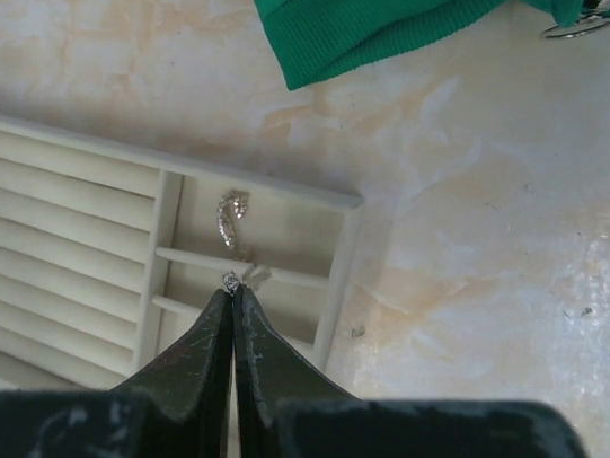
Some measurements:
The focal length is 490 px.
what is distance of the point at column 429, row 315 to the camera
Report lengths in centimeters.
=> It's about 20.9 centimeters away.
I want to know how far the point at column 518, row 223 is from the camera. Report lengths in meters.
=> Its depth is about 0.196 meters.
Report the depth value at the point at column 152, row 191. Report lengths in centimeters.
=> I'd estimate 21.1 centimeters.
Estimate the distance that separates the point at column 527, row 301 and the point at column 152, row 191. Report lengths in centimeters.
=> Around 16.0 centimeters.
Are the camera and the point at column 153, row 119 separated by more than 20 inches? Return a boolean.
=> False
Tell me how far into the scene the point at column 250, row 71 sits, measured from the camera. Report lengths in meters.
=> Approximately 0.208 meters.
